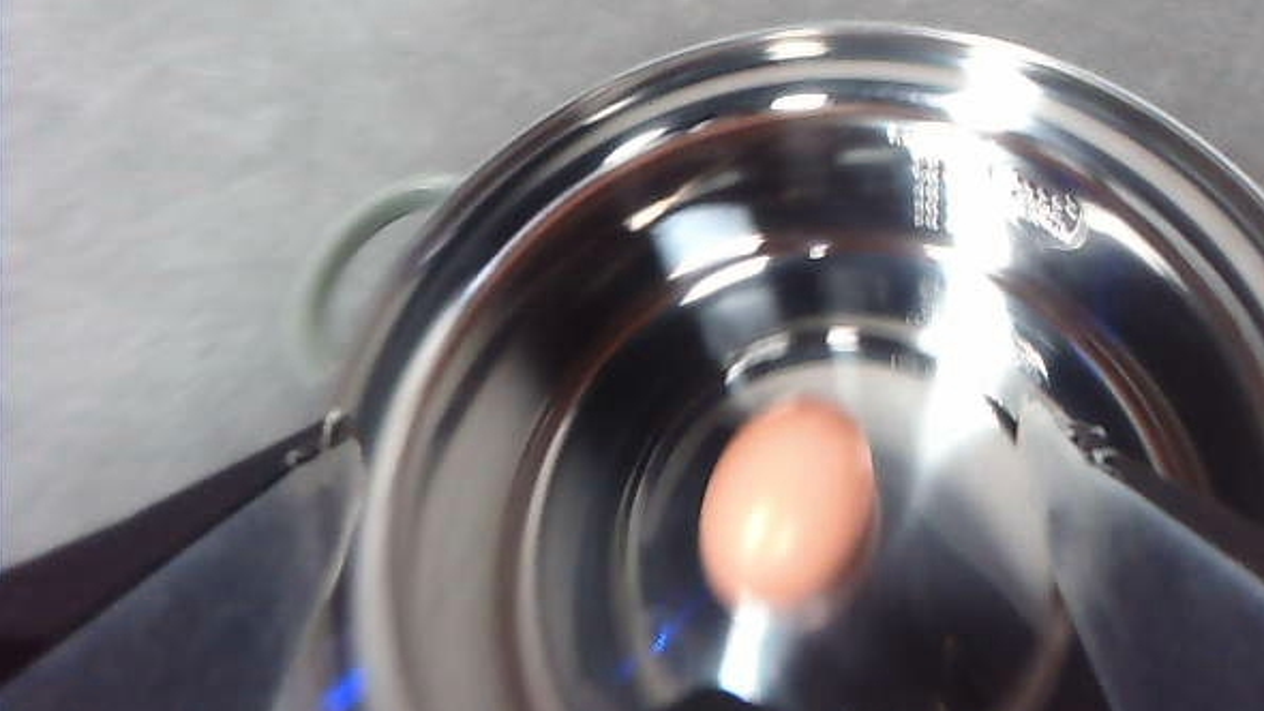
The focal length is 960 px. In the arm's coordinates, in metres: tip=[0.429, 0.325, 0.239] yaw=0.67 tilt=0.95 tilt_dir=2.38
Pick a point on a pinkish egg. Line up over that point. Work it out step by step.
Pinkish egg: pixel (789, 502)
Going straight down, the gripper lands at: (800, 654)
Offset right in the image ≈ 0.002 m
Offset up in the image ≈ 0.029 m
Image right, in the arm's axes = (cos(yaw), sin(yaw)) = (cos(0.67), sin(0.67)) = (0.784, 0.621)
Image up, in the arm's axes = (-sin(yaw), cos(yaw)) = (-0.621, 0.784)
Move = offset right × image right + offset up × image up = 0.002 × (0.784, 0.621) + 0.029 × (-0.621, 0.784) = (-0.016, 0.024) m
Target = tip + move = (0.429, 0.325) + (-0.016, 0.024) = (0.413, 0.349) m
Distance to move = √((-0.016)² + 0.024²) = 0.029 m
Lined up already (within 0.02 m)? 0.029 ≥ 0.02, so no
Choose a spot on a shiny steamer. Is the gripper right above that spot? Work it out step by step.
Shiny steamer: pixel (813, 43)
Going straight down, the gripper lands at: (800, 654)
Offset right in the image ≈ 0.018 m
Offset up in the image ≈ 0.127 m
Image right, in the arm's axes = (cos(yaw), sin(yaw)) = (cos(0.67), sin(0.67)) = (0.784, 0.621)
Image up, in the arm's axes = (-sin(yaw), cos(yaw)) = (-0.621, 0.784)
Move = offset right × image right + offset up × image up = 0.018 × (0.784, 0.621) + 0.127 × (-0.621, 0.784) = (-0.065, 0.111) m
Target = tip + move = (0.429, 0.325) + (-0.065, 0.111) = (0.364, 0.436) m
Distance to move = √((-0.065)² + 0.111²) = 0.129 m
Lined up (within 0.02 m)? 0.129 ≥ 0.02, so no
